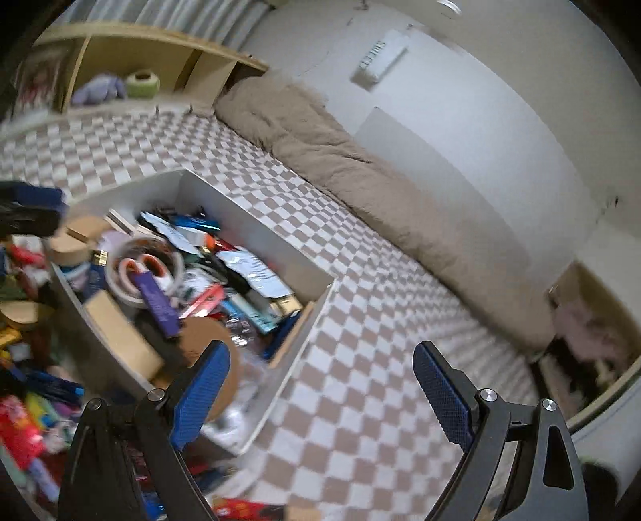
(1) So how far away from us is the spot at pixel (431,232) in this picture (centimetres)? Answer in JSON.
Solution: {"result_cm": 84.6}
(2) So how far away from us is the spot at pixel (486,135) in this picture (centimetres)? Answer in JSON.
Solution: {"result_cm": 83.9}
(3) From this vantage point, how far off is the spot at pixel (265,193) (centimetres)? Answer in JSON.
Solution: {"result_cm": 63.3}
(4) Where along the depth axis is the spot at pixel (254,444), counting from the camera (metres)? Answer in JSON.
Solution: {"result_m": 0.227}
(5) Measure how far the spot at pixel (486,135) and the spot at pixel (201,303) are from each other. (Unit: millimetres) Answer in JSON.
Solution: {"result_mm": 1283}
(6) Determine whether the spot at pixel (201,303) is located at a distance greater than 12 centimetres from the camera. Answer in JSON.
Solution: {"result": true}
